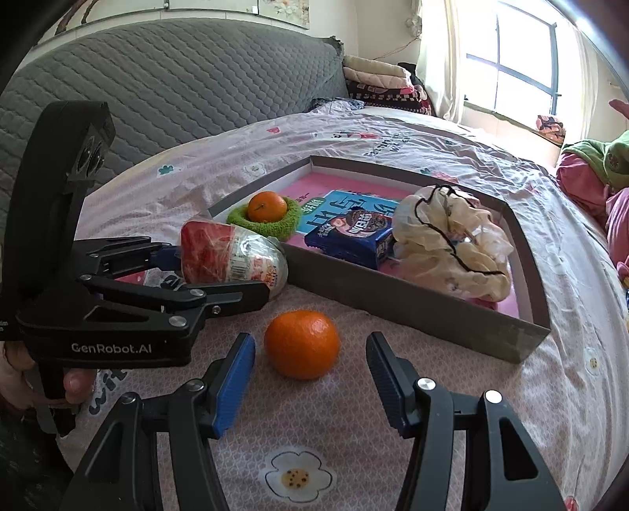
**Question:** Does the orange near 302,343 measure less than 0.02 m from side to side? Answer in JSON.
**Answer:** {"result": false}

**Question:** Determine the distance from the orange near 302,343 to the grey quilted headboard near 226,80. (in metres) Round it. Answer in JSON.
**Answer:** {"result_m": 1.00}

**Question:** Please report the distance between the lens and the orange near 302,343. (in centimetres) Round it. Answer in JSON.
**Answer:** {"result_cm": 11}

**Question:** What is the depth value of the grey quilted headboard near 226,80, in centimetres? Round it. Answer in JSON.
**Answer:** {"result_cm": 66}

